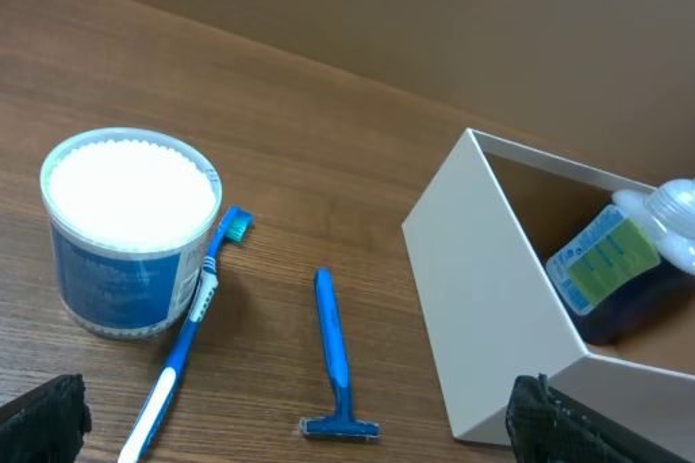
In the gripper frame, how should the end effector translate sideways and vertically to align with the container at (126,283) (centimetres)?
7.8 centimetres to the left / 3.2 centimetres down.
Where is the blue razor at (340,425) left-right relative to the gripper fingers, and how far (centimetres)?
2.2 centimetres to the right.
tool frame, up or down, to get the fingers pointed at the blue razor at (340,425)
Down.
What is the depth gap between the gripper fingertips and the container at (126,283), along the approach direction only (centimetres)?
9.9 centimetres.
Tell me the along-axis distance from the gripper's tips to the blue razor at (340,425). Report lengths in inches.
3.8 inches.
